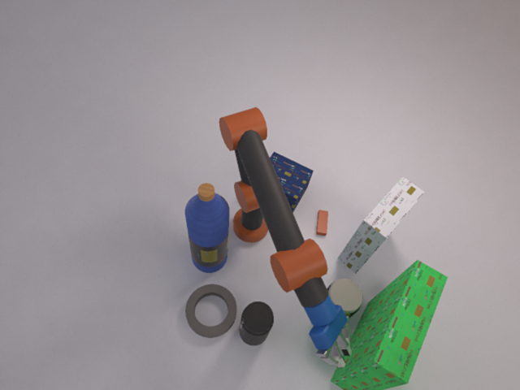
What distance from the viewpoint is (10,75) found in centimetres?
121.8

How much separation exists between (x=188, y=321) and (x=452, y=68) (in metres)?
1.273

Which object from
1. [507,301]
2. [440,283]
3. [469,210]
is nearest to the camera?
[440,283]

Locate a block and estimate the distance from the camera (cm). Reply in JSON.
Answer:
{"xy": [322, 223], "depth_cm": 103.0}

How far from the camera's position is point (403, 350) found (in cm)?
62.2

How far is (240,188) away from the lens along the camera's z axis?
2.746 feet

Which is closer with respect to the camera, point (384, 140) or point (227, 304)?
point (227, 304)

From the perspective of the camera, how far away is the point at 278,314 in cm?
91.1

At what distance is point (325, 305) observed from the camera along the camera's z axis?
0.685m

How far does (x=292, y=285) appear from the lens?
0.658 meters

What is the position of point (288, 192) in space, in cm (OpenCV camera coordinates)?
(7.3, -0.7, 98.5)

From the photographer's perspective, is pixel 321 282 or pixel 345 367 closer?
pixel 321 282

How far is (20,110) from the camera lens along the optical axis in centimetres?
115.3

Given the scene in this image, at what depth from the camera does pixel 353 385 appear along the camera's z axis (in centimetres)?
77.3

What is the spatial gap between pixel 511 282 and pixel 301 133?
2.279 ft

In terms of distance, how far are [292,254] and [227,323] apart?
29.7 centimetres

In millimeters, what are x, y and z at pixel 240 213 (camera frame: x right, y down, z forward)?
(-51, 47, 1000)

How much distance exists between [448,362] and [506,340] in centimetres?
16.7
